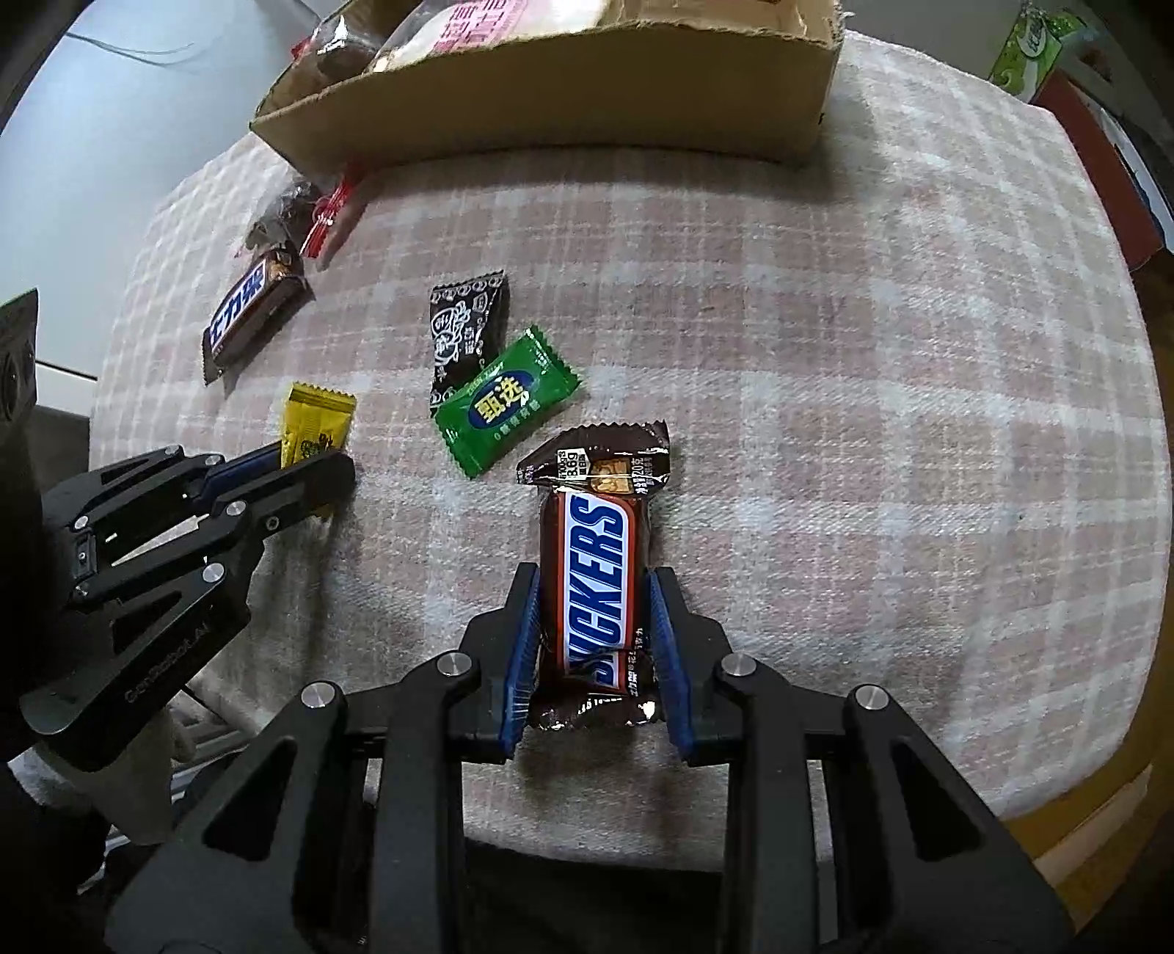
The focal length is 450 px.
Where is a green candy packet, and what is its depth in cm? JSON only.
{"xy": [507, 401], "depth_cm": 13.4}
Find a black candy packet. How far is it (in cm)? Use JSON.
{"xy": [470, 331], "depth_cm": 14.0}
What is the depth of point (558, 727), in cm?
10.5
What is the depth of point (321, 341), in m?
0.164
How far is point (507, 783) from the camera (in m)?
0.126
